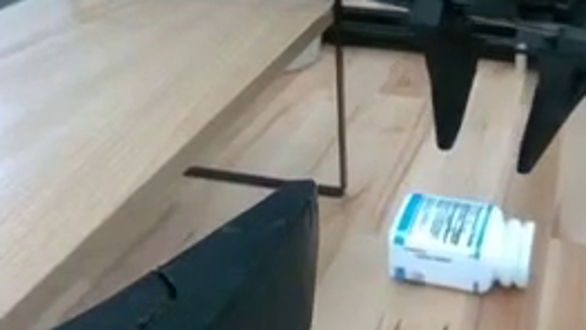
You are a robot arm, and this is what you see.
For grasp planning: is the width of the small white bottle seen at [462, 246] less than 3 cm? no
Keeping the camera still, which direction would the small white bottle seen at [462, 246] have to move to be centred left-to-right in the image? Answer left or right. left
